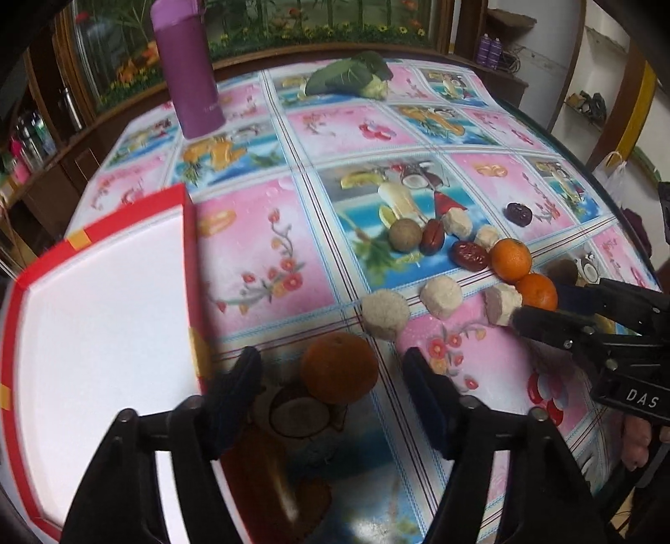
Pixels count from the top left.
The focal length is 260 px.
how far away is the spot at pixel <449, 306> from the camera in this shot 5.2 inches.
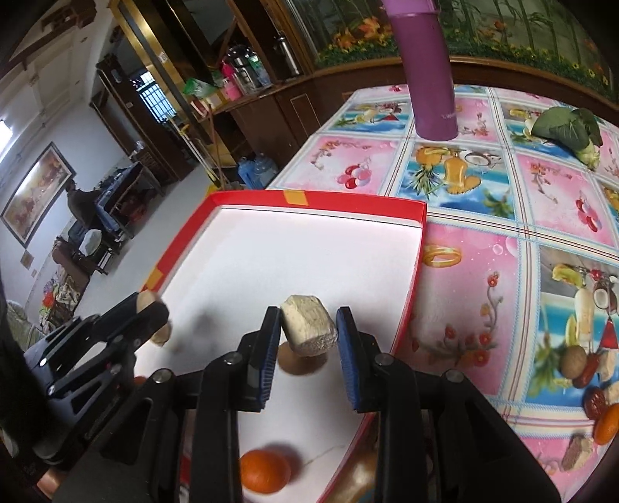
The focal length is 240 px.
how far away is the spot at pixel <431, 389> from the camera in this shot 2.4 inches.
